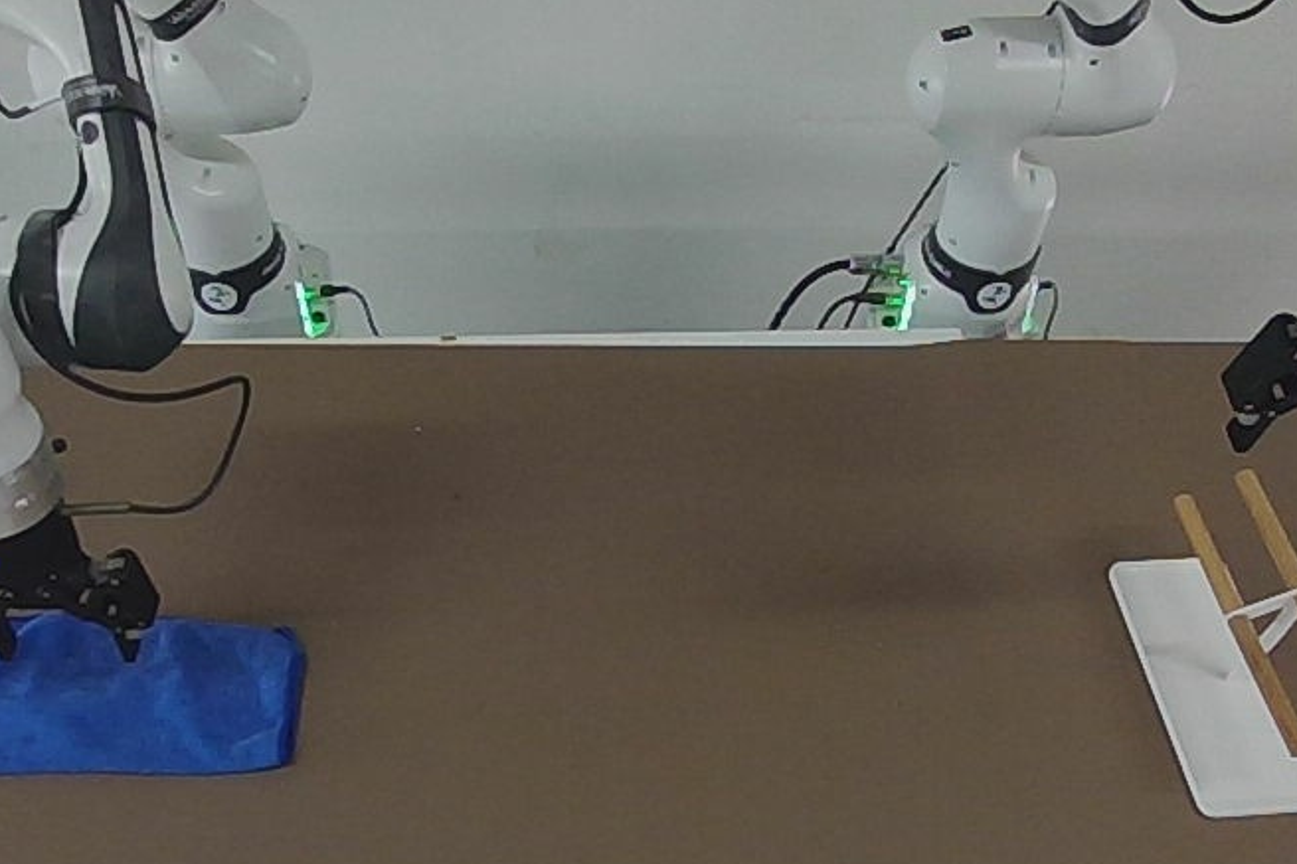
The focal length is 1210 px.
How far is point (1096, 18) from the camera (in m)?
1.063
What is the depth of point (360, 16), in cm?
160.6
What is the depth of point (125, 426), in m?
1.169
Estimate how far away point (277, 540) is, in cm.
109.5
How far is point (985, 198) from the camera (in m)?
1.221
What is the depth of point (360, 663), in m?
1.019
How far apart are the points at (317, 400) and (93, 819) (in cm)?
46.1
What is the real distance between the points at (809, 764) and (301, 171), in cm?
127.0
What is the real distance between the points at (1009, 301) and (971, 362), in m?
0.145
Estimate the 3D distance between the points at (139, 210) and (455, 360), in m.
0.504
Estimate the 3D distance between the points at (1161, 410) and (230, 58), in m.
0.935
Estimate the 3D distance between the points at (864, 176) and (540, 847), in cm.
130.4
